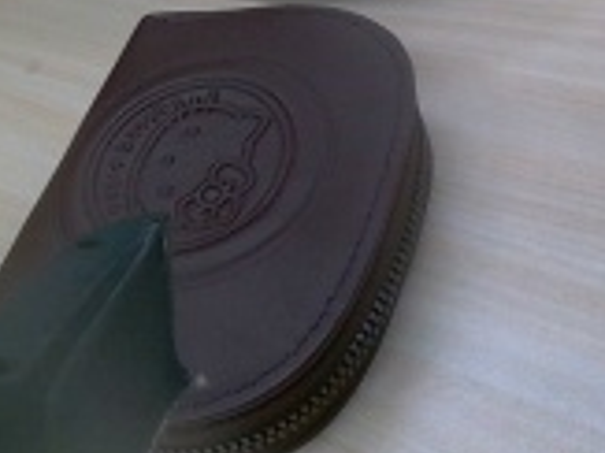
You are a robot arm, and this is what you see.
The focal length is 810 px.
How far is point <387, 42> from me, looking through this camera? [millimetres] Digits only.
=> 186
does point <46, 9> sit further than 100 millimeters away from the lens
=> Yes.
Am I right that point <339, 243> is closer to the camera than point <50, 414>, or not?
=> No.
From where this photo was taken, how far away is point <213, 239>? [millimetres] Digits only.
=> 168
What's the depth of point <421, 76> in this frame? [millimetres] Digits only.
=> 213
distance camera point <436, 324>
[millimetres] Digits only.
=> 171
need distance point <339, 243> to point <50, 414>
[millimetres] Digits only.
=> 96
